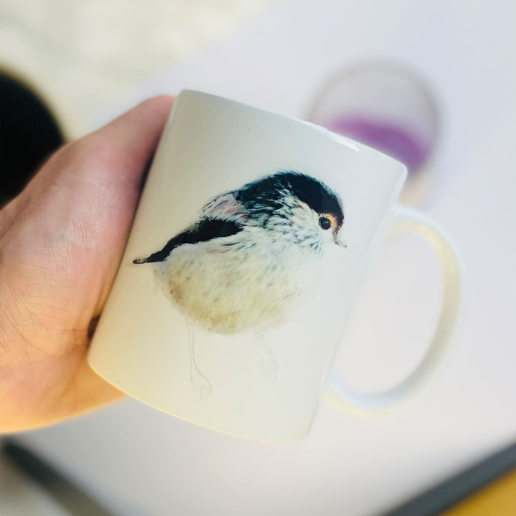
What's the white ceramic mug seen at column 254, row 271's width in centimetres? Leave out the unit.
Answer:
9.5
